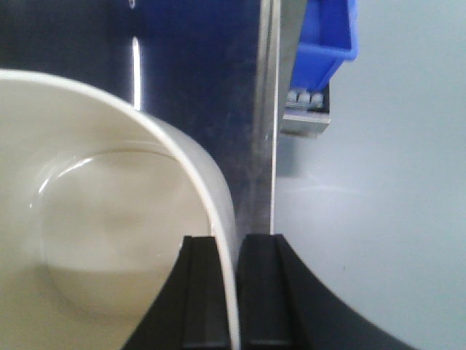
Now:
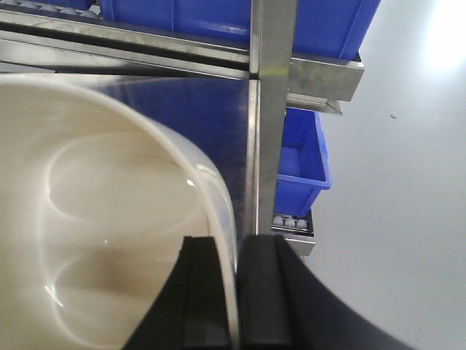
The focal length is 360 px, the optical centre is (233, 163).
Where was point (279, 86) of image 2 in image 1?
out of view
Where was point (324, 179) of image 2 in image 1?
[349, 47]
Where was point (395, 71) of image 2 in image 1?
out of view
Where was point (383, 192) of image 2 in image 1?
[410, 55]
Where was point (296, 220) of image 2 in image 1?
[311, 94]
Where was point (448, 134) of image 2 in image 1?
out of view
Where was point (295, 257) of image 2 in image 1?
on the gripper
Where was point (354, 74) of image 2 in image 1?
out of view
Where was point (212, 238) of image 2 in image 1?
on the gripper
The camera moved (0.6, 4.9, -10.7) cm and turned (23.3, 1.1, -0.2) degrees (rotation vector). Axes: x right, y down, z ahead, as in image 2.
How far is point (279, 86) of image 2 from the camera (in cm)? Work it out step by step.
Same point in image 1: out of view, so can't triangulate
Depth ≈ 58.7 cm
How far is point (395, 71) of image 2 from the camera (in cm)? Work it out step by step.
Same point in image 1: out of view, so can't triangulate
Depth ≈ 227.9 cm
